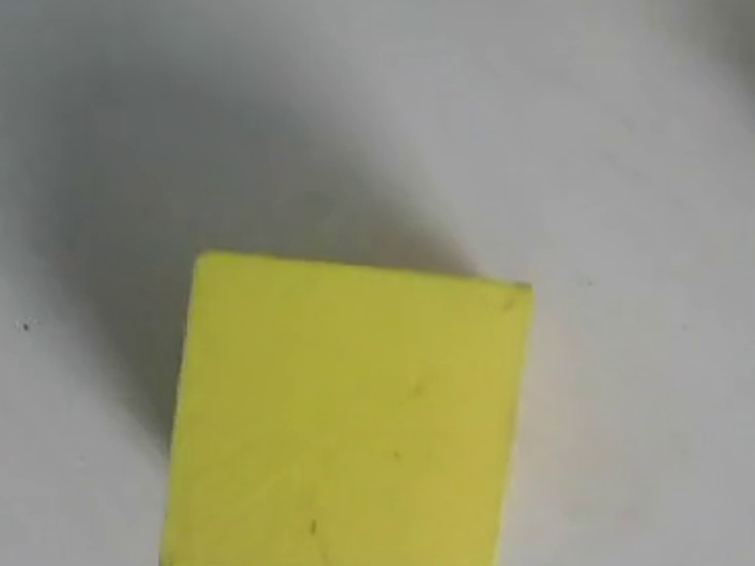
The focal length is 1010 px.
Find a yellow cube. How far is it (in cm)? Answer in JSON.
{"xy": [338, 435], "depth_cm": 17.6}
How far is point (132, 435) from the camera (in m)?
0.250
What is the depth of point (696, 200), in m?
0.222
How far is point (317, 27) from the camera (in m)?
0.237
